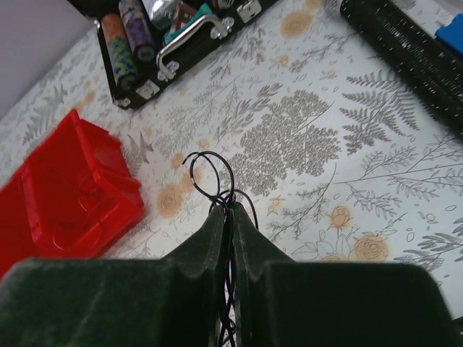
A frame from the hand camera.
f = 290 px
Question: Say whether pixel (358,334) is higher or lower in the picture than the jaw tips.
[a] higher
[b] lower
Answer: b

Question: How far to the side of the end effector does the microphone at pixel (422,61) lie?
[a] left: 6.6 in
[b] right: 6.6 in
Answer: b

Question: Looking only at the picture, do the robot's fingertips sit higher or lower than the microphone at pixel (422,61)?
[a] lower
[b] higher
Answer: a

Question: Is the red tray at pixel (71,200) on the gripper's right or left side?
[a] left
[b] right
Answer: a

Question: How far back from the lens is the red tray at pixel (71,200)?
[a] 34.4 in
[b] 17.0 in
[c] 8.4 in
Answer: b

